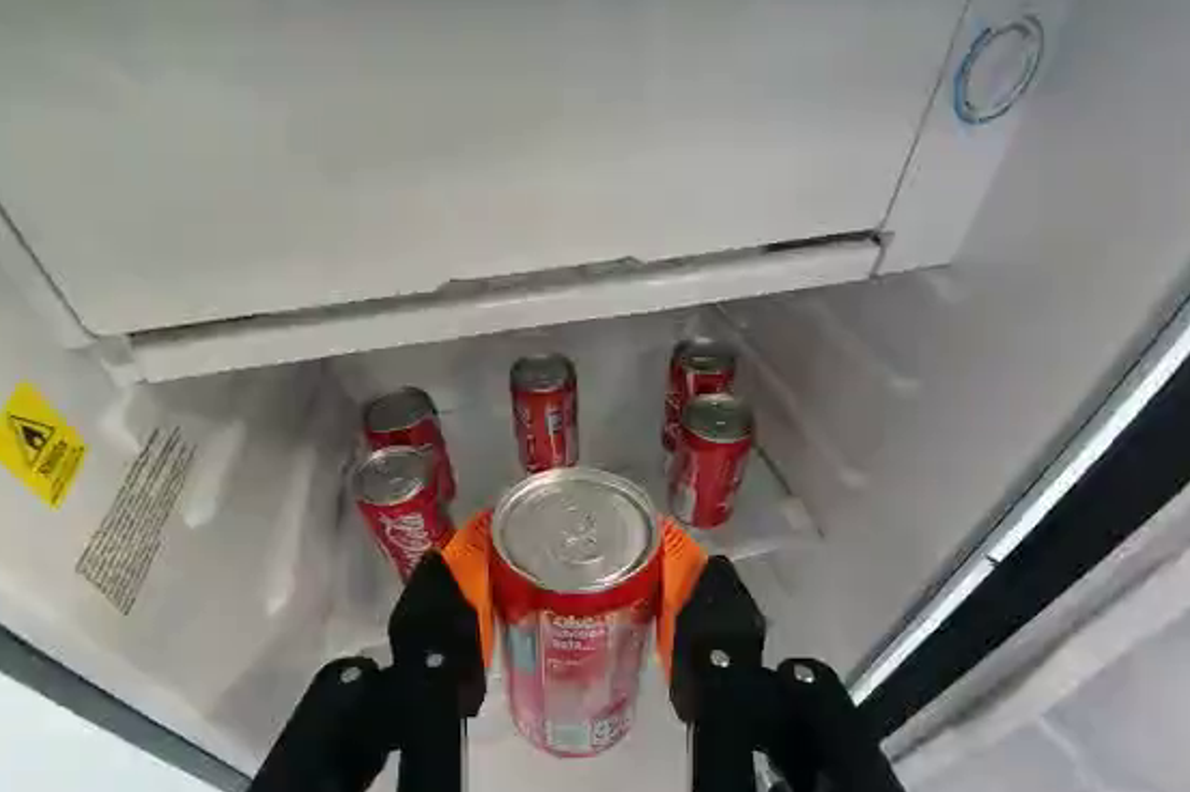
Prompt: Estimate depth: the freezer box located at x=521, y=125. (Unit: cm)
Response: 17.3cm

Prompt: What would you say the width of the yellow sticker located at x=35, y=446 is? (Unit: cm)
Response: 3.1cm

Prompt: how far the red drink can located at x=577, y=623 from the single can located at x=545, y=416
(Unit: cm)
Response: 28.7cm

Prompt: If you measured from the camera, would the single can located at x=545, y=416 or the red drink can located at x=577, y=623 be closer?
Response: the red drink can

